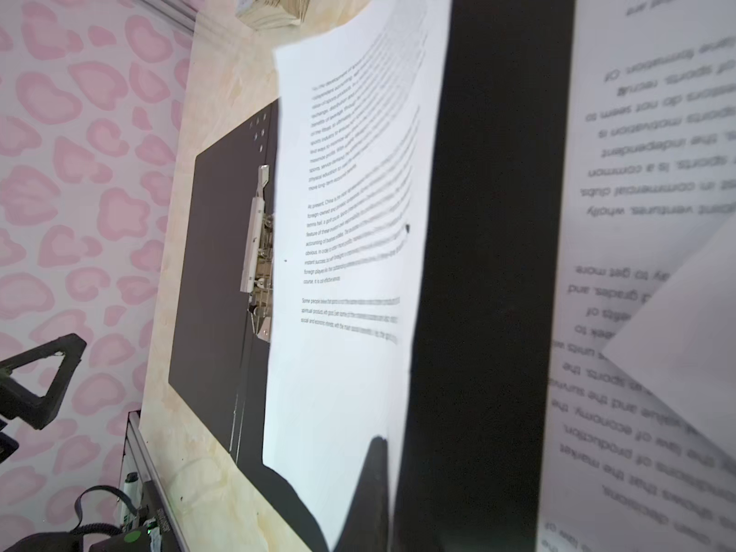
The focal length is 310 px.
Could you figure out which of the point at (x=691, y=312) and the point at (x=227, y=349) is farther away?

The point at (x=227, y=349).

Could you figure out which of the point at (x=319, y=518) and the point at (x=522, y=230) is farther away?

The point at (x=319, y=518).

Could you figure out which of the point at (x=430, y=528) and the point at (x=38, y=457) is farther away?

The point at (x=38, y=457).

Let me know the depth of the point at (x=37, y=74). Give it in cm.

About 52.3 cm.

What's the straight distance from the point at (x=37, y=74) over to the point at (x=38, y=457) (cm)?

About 58.6 cm.

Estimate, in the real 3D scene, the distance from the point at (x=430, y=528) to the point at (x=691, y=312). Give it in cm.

About 12.3 cm.

